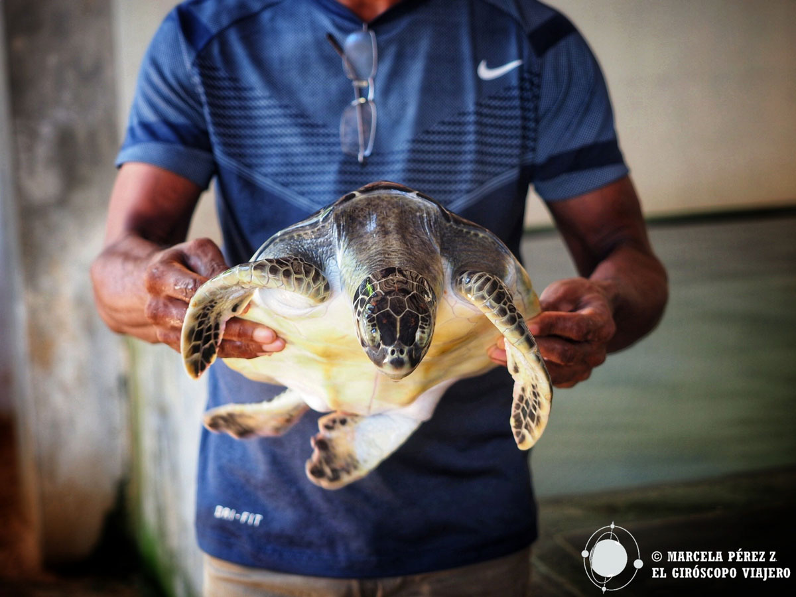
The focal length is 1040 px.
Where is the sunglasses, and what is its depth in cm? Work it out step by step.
Location: (361, 103)
Opposite edges: (357, 31), (361, 163)
Apparent size = √((361 - 357)² + (163 - 31)²) = 132 px
True size ≈ 13.1 cm
Distance from the camera = focal length · true size / apparent size = 1040 · 13.1 / 132 = 103.2 cm
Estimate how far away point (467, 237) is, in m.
0.913
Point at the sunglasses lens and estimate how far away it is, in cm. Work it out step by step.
Location: (358, 128)
Opposite edges: (355, 154), (361, 101)
Apparent size = √((361 - 355)² + (154 - 101)²) = 53 px
True size ≈ 5.3 cm
Distance from the camera = focal length · true size / apparent size = 1040 · 5.3 / 53 = 104.0 cm
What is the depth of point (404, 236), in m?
0.884
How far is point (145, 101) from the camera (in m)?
1.034
